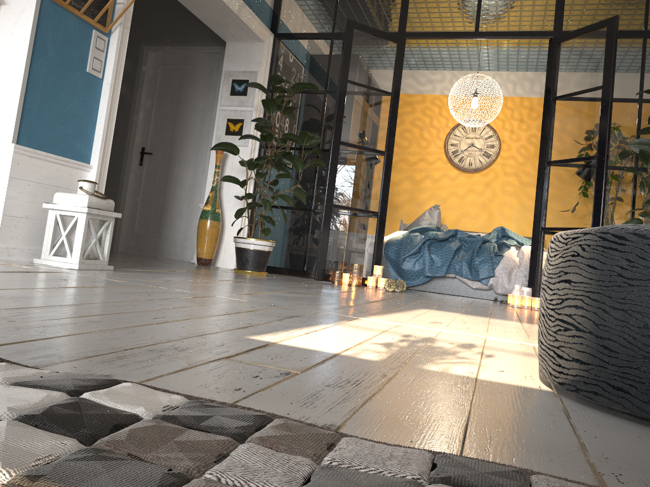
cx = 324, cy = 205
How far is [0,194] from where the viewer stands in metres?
2.85

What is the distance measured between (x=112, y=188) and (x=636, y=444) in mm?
5992

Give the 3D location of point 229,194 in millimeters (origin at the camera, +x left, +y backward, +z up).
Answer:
(920, -5409, 104)

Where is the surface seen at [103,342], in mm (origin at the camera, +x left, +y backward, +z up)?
(436, -1104, -271)

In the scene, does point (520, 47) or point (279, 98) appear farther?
point (520, 47)

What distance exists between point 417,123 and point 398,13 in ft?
8.80

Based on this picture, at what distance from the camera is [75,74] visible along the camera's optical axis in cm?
322

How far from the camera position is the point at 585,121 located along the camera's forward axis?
4421mm

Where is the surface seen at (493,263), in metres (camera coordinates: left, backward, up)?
(-1.54, -5.12, -0.53)

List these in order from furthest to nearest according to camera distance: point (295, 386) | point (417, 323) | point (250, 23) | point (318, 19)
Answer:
point (318, 19) > point (250, 23) > point (417, 323) > point (295, 386)

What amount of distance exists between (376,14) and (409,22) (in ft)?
1.11

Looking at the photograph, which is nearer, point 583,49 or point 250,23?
point 583,49

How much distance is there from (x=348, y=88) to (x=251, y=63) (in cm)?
115

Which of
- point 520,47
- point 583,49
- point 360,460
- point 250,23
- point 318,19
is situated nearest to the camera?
point 360,460

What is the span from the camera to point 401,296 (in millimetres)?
4089

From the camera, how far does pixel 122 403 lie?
65cm

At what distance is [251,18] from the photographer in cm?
518

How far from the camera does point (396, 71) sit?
5.17 m

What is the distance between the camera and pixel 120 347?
3.52 ft

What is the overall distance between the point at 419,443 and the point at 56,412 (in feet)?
1.41

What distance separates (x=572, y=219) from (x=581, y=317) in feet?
12.0

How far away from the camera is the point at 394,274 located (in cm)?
545
